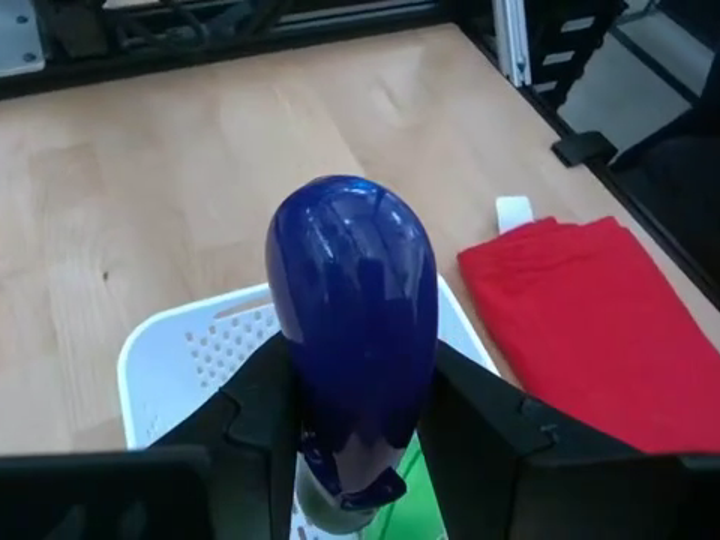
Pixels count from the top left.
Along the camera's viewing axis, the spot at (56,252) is 0.301 m out.
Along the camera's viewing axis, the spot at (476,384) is 0.080 m out.
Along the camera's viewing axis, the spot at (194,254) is 0.316 m out.
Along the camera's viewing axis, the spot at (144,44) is 0.398 m out.
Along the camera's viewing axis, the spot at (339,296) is 0.073 m out.
